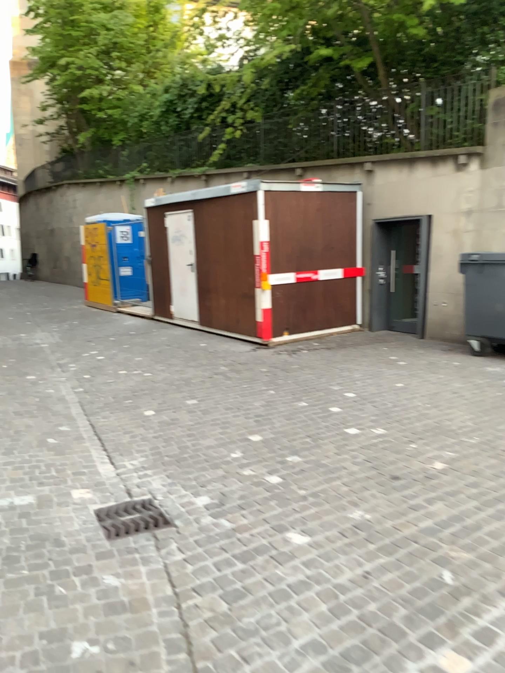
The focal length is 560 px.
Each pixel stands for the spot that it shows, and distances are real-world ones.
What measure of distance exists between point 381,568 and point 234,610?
74 cm

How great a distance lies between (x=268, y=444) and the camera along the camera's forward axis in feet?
14.4

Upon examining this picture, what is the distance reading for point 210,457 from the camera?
13.8 feet

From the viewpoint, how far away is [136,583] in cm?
258

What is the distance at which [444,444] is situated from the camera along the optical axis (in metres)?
4.22

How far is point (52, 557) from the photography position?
2.80m

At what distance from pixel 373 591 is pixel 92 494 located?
1.95 meters

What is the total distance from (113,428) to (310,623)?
9.77 feet

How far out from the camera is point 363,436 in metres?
4.48

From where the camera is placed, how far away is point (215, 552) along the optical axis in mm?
2859

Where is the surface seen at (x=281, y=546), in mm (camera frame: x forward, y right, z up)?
(2883, 144, -1096)

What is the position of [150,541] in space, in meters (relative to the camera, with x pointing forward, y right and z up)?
(2.99, -0.55, -1.11)

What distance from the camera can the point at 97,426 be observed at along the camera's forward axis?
4.91 metres

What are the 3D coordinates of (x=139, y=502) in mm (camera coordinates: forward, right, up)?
(3506, -716, -1052)

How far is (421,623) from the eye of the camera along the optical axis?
225 centimetres

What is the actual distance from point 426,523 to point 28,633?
202 centimetres
